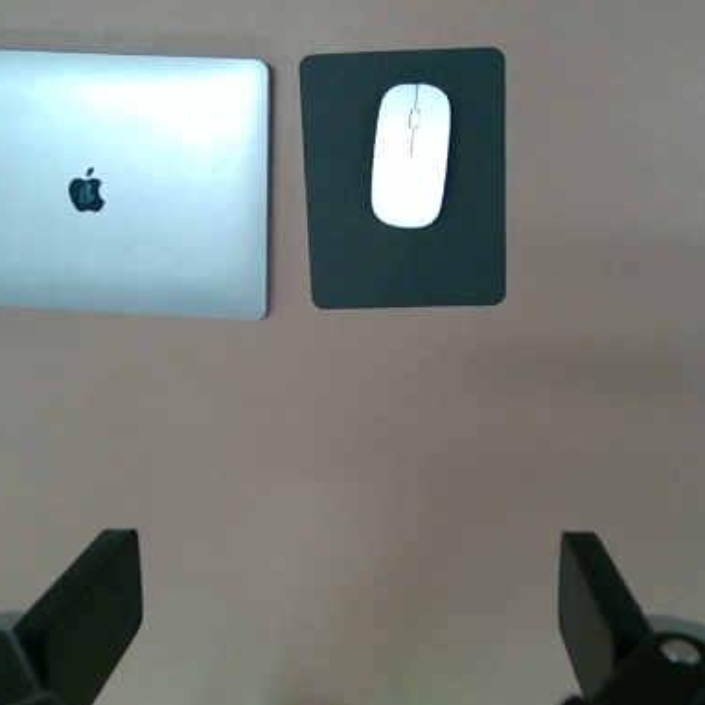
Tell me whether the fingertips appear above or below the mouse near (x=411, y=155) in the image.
below
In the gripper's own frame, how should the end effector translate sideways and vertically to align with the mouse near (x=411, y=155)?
0.9 inches to the right; 5.5 inches up
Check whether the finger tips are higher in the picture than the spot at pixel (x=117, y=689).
yes
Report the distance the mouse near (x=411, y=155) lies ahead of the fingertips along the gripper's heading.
16.5 inches
